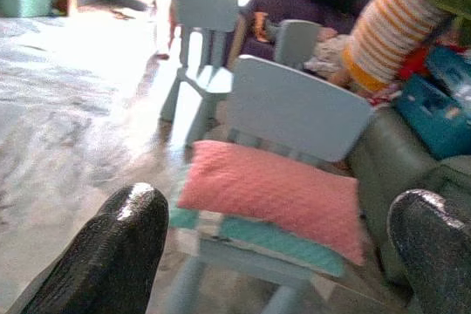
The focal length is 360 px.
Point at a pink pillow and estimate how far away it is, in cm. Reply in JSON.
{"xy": [235, 180], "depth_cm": 77.8}
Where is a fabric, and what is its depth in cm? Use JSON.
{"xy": [399, 18], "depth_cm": 158.1}
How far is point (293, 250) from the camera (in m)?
0.81
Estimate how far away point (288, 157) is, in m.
0.97
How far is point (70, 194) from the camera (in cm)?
118.9
